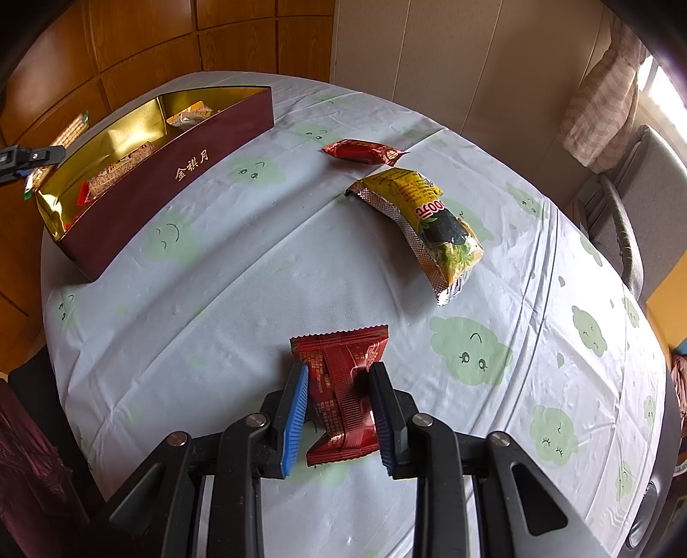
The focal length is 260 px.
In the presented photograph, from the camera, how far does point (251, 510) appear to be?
45 millimetres

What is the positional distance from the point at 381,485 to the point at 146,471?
113 mm

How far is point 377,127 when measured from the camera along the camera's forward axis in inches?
11.03

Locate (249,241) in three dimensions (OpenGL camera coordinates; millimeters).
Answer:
(-62, 41, -177)

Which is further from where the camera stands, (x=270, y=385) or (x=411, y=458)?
(x=270, y=385)

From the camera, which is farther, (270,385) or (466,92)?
(466,92)

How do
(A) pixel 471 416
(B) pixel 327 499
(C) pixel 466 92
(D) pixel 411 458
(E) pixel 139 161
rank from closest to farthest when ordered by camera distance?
(D) pixel 411 458, (B) pixel 327 499, (A) pixel 471 416, (E) pixel 139 161, (C) pixel 466 92

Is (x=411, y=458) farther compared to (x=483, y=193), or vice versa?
(x=483, y=193)

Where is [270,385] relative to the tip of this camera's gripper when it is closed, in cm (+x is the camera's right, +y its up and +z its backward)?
(-3.7, -1.0, -0.5)

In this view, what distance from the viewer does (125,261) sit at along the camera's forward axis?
0.533ft

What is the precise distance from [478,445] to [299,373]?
0.251ft

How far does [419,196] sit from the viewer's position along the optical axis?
16.7 cm

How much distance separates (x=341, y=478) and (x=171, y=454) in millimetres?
90

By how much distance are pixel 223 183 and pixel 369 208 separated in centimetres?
13.4

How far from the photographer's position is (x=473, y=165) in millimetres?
259

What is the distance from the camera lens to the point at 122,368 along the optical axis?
125 millimetres

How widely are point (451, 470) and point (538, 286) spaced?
0.21m

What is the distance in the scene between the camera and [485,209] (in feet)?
0.73

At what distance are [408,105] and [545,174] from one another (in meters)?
0.74

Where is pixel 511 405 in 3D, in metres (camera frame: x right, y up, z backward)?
(0.117, -0.071, -0.139)

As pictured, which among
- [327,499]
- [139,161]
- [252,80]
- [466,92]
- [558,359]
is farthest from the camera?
[466,92]

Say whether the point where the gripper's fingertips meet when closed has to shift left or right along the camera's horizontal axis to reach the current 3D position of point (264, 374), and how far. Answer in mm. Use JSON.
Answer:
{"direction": "left", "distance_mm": 41}

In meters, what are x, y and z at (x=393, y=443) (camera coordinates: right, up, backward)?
(0.017, -0.044, -0.072)

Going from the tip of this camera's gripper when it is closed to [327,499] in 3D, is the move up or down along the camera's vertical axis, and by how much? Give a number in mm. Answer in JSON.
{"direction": "down", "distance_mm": 66}

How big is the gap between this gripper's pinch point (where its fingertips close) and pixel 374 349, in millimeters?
21

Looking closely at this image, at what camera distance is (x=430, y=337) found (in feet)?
0.51

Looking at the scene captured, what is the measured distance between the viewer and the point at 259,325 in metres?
0.15
